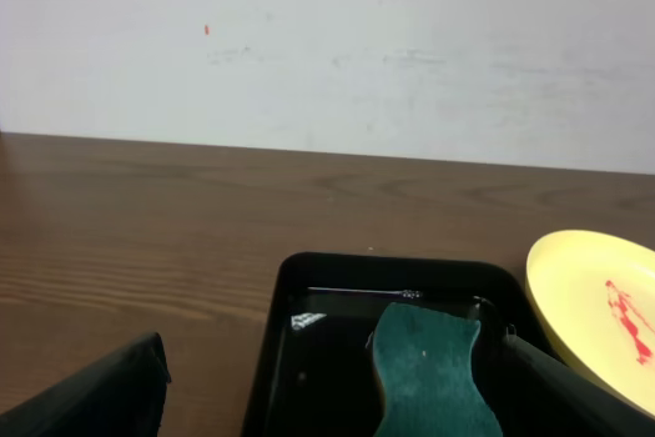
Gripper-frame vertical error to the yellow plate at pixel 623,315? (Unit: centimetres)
Go 13.7cm down.
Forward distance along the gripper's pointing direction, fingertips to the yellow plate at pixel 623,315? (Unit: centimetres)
17.6cm more.
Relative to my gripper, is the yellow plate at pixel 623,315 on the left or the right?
I'd say right.
